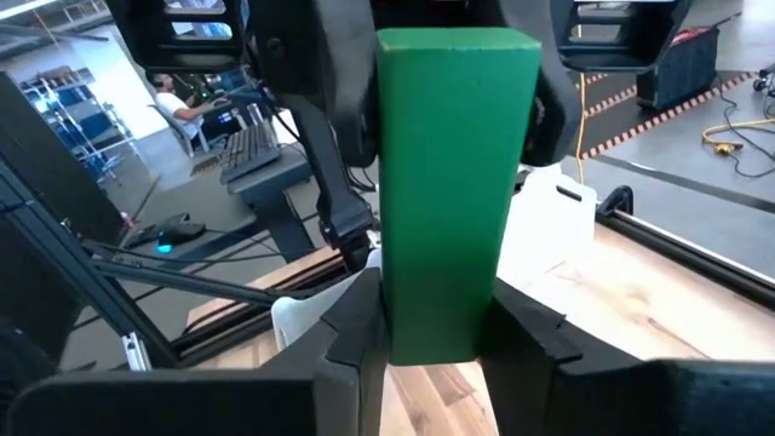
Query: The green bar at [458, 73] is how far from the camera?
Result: 6.4 cm.
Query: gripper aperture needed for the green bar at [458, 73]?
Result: 2.5 cm.
